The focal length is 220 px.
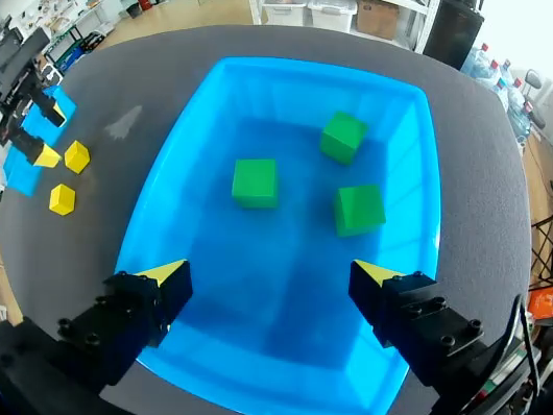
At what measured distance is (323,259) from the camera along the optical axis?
163 millimetres

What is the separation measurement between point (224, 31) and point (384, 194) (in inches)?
14.27

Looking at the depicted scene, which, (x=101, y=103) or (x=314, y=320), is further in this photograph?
(x=101, y=103)

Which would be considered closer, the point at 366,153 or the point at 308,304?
the point at 308,304

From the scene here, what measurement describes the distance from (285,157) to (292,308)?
0.125 meters

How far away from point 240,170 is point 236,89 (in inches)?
3.13

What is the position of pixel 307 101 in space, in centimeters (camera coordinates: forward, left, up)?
(16.7, -2.6, 8.8)

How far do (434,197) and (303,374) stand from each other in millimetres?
157

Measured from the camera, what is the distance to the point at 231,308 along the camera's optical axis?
158 millimetres

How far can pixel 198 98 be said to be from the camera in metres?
0.143

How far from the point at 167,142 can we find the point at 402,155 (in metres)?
0.173

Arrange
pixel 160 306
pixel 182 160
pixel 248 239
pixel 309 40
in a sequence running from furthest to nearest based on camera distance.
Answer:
pixel 309 40
pixel 248 239
pixel 182 160
pixel 160 306

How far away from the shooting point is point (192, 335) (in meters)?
0.152

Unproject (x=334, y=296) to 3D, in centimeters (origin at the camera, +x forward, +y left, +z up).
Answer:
(15.4, -4.3, -6.8)

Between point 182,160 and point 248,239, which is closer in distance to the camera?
point 182,160

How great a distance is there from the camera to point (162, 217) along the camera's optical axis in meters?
0.139

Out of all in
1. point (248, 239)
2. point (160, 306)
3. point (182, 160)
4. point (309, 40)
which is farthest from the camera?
point (309, 40)

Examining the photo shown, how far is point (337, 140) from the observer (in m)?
0.158

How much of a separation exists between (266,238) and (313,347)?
9.6 centimetres

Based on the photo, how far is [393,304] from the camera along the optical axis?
66mm

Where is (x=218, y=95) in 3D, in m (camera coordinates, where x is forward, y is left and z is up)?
(0.159, 0.048, 0.091)

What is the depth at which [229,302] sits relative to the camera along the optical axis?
0.159m

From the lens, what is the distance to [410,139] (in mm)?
134
